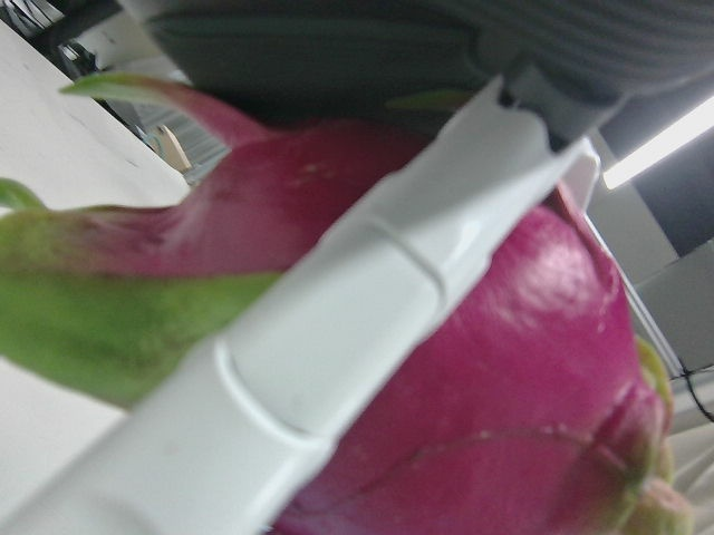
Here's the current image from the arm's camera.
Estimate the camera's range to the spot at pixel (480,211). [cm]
7.0 centimetres.
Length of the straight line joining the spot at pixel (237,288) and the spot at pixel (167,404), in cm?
2.2 centimetres.
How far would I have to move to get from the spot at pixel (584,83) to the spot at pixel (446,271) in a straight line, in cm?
3.3 centimetres.
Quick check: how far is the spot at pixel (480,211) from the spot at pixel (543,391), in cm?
3.4 centimetres.
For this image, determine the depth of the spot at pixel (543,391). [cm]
8.4 centimetres.
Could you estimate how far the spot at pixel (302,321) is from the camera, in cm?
6.4 centimetres.
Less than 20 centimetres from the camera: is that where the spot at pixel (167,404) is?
Yes.
